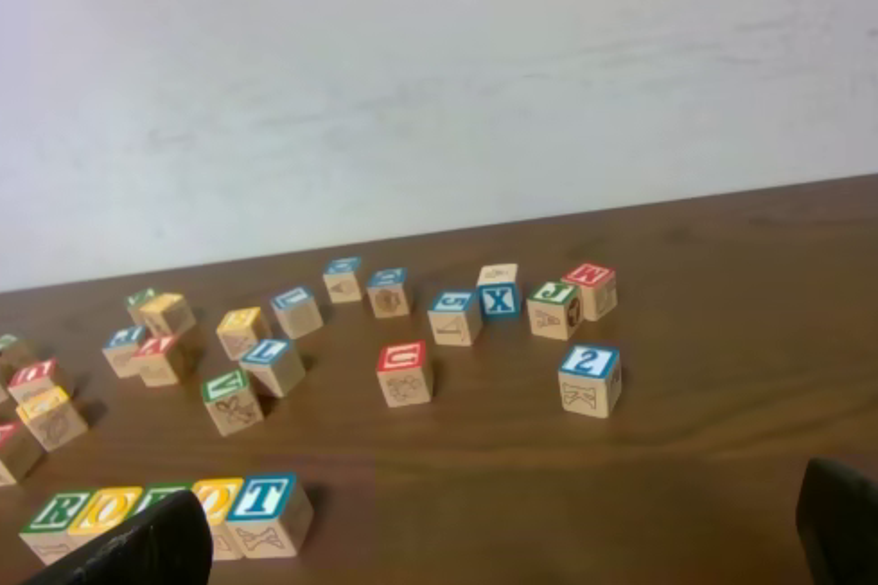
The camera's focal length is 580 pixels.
If you scanned the image starting at its left edge, which would you reach last, the wooden block near <591, 365> or the red-edged block near <404, 356>?
the wooden block
If I flick the wooden block near <591, 365> sideways toward whichever left-or-right border of the image is farthest, does it go right or left?
left
